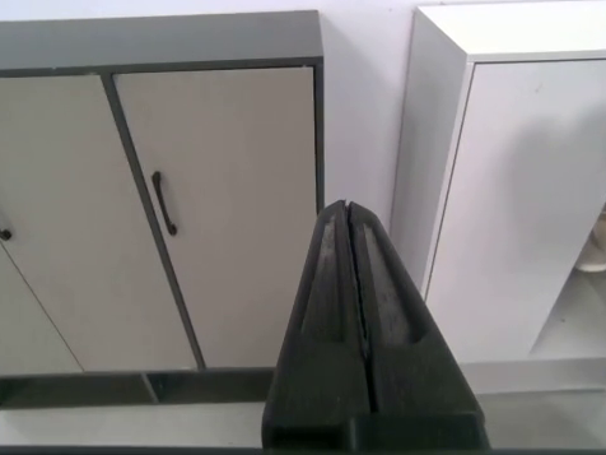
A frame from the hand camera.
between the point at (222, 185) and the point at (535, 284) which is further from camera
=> It's the point at (535, 284).
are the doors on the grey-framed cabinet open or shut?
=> they're shut.
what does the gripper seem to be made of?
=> looks like black plastic or rubber
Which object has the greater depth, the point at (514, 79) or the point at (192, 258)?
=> Looks like the point at (192, 258).
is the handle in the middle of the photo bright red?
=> no, it's black
